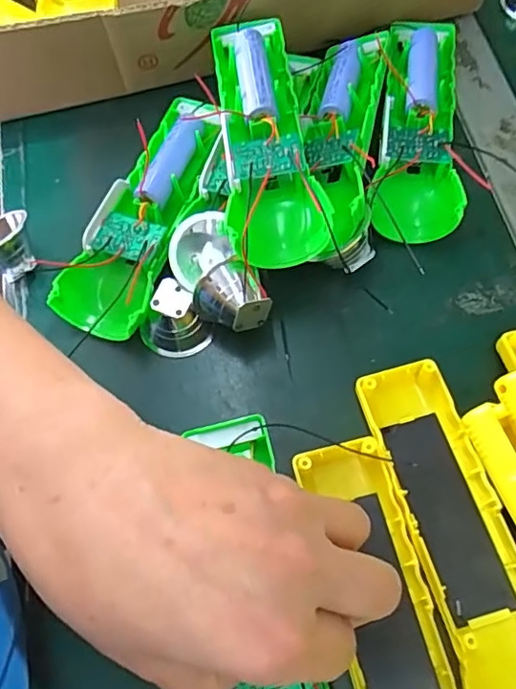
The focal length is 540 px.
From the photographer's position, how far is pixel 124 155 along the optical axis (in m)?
0.350

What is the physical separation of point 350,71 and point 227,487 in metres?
0.266

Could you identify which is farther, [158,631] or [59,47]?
[59,47]

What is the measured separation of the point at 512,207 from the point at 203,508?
0.268 meters

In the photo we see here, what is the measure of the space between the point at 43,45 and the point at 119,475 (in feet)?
0.891

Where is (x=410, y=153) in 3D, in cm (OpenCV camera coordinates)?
(8.8, -11.0, 31.3)

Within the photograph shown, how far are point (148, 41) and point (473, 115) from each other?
0.213 m

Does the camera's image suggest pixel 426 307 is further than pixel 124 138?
No

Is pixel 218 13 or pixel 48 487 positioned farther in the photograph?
pixel 218 13

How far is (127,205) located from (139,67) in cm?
10.2

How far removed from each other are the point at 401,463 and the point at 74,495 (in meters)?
0.274

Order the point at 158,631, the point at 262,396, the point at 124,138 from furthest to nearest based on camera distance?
the point at 124,138 → the point at 262,396 → the point at 158,631

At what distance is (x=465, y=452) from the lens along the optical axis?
0.866 feet

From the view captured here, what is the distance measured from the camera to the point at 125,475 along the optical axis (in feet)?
0.544

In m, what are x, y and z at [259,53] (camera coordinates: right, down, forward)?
(0.001, -0.159, 0.298)

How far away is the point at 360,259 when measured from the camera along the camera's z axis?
0.981 ft

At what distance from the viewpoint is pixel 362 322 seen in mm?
301

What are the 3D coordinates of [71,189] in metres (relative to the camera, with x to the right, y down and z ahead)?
(-0.120, -0.099, 0.350)

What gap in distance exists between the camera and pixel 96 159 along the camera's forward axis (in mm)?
351

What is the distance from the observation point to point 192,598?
15.7 centimetres

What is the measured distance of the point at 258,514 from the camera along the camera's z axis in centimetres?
17.6

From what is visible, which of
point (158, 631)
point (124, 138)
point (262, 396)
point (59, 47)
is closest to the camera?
point (158, 631)

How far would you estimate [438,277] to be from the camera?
1.013 feet
